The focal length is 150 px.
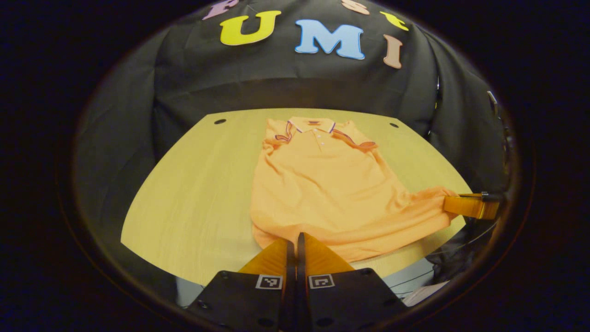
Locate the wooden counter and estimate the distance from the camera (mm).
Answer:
(193, 198), 263 mm

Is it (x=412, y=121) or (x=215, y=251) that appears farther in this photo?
(x=412, y=121)

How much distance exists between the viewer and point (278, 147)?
1.351 ft

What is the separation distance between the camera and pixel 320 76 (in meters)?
0.615

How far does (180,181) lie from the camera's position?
297 millimetres

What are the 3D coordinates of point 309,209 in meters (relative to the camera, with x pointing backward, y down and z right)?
(-0.258, 0.082, 0.027)

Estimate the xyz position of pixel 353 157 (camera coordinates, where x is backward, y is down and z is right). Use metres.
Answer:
(-0.379, -0.035, 0.158)

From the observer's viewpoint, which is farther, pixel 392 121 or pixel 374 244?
pixel 392 121

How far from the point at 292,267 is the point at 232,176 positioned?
0.938ft

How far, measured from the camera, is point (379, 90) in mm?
612

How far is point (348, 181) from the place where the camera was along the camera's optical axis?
31.2 cm

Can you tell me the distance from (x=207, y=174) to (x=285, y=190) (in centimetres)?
20.7

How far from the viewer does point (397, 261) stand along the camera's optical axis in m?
0.152

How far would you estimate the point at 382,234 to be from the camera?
0.183 metres

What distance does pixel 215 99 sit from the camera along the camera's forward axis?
67.9 centimetres

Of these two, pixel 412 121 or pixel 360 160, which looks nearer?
pixel 360 160

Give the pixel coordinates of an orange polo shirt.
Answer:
[322, 184]

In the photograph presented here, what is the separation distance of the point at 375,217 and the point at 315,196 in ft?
0.424

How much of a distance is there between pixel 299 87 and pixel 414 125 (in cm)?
75.4
